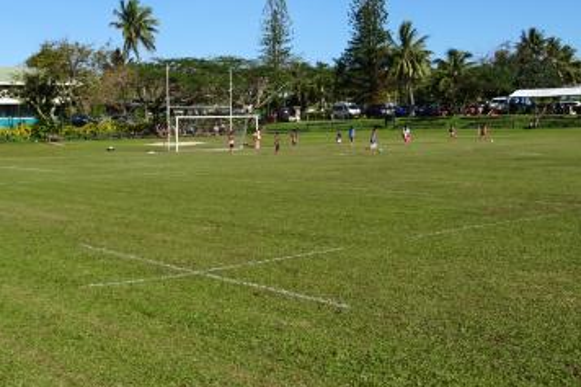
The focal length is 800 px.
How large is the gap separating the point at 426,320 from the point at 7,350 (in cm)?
359

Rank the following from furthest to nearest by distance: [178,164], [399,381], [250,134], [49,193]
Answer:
1. [250,134]
2. [178,164]
3. [49,193]
4. [399,381]

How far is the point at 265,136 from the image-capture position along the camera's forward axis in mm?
71938

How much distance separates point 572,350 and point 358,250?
4.83 m

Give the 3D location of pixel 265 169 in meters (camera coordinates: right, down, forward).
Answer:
(-0.92, -0.89, 29.06)

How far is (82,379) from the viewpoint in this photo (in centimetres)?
570

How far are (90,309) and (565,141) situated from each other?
4682cm

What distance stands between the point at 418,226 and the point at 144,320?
6890mm

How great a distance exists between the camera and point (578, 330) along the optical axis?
22.8 ft

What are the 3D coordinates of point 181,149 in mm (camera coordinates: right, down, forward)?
(-6825, -2765, 49977)

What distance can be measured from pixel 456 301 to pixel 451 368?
6.91 feet

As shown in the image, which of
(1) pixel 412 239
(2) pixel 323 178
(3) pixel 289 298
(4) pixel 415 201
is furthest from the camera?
(2) pixel 323 178

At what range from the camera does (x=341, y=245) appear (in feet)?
37.6

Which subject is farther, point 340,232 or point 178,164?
point 178,164

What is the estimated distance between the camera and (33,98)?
71908 mm

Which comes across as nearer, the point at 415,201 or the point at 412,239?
the point at 412,239

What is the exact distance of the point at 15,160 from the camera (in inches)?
1544

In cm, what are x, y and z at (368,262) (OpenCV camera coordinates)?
(96, 85, 1016)

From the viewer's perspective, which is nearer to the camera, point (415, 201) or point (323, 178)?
point (415, 201)

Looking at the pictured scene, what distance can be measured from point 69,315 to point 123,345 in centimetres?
120

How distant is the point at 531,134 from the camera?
61820 millimetres

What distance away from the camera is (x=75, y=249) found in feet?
37.2

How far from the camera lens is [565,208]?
50.5 feet
